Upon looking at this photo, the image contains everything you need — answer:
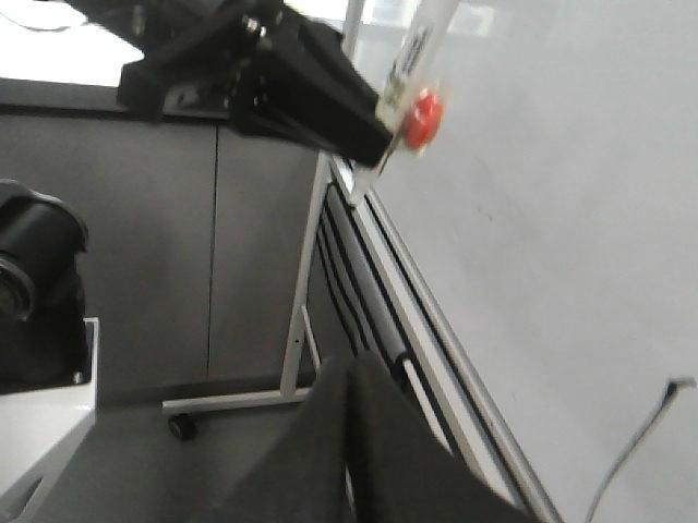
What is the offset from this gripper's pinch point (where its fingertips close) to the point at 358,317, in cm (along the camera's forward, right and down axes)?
(61.6, 0.6, 6.1)

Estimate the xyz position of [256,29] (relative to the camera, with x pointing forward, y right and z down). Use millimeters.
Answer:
(233, -42, -95)

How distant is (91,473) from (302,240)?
707 millimetres

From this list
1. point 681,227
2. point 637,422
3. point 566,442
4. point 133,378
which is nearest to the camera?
point 681,227

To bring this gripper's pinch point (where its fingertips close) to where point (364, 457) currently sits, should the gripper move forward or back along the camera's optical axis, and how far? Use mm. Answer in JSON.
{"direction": "back", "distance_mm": 37}

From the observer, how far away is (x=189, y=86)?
224 mm

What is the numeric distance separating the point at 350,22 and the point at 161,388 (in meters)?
0.91

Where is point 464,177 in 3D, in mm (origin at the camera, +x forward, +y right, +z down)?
(469, 97, -64)

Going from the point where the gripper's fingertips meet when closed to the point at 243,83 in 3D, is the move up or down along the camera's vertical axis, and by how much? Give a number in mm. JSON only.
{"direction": "up", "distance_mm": 107}

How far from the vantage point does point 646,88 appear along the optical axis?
0.29 m

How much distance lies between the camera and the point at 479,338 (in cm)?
44.4

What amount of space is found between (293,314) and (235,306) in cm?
12.5

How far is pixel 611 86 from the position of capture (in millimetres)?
313

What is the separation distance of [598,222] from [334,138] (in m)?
0.17

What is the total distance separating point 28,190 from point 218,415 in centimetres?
101.5

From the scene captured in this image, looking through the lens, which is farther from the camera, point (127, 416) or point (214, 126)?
point (127, 416)

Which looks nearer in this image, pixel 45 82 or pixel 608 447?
pixel 608 447

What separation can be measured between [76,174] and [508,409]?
2.560 feet

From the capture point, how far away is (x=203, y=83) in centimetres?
23.1

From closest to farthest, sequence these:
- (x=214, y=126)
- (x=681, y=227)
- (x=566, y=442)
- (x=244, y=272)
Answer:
1. (x=681, y=227)
2. (x=566, y=442)
3. (x=214, y=126)
4. (x=244, y=272)

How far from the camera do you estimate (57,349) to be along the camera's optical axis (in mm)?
455

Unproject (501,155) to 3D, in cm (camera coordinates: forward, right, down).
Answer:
(41.6, 11.5, -7.4)

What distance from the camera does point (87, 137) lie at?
84.7cm

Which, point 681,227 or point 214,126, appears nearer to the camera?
point 681,227

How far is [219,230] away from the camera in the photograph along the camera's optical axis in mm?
1007

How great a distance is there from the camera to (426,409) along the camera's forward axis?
0.55m

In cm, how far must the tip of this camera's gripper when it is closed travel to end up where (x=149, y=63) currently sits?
15.7
